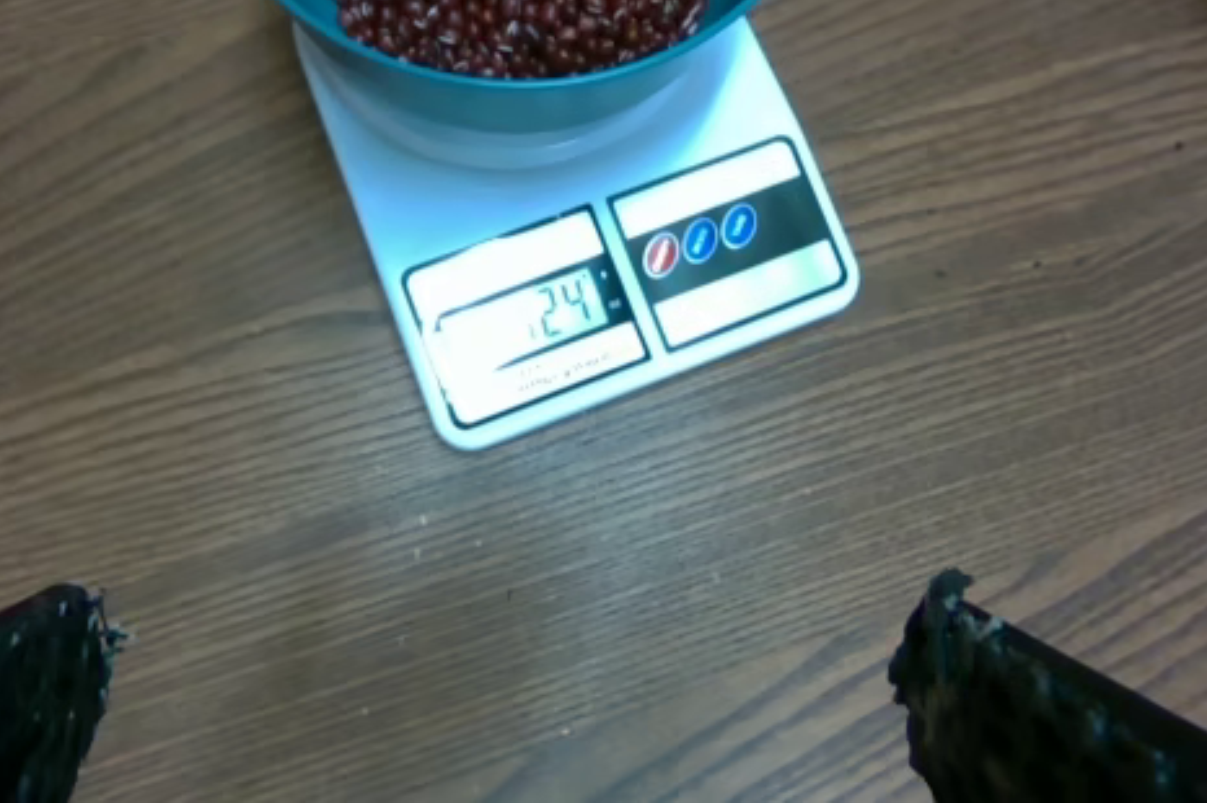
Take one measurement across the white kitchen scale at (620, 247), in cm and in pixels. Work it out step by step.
Actual span ≈ 15.2 cm
Opposite edges: (368, 248), (783, 94)
Apparent span = sqrt((783 - 368)^2 + (248 - 94)^2) = 443 px
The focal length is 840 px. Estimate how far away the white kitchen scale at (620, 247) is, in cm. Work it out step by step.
Depth = focal length * actual span / apparent span = 840 * 15.2 / 443 = 28.8 cm
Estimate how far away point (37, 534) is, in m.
0.276
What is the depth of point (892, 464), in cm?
28.4
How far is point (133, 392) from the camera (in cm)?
28.7
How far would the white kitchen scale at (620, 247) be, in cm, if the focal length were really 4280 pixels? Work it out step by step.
Depth = focal length * actual span / apparent span = 4280 * 15.2 / 443 = 146.9 cm
